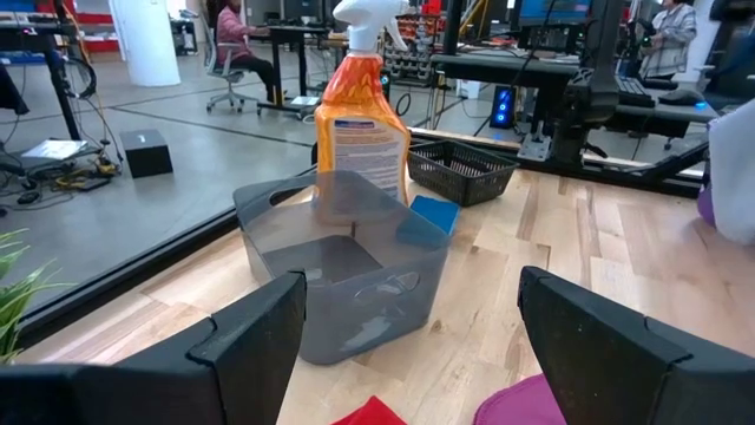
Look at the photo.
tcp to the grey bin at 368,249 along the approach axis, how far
30.1 centimeters
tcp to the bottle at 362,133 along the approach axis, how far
35.7 centimeters
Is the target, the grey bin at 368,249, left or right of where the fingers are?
Left
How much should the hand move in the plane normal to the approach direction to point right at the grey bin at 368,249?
Left: 2.5 centimeters, down: 13.0 centimeters
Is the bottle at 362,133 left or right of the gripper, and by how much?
Left: 3.3 centimeters
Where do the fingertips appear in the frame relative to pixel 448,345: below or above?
Above
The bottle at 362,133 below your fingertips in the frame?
No
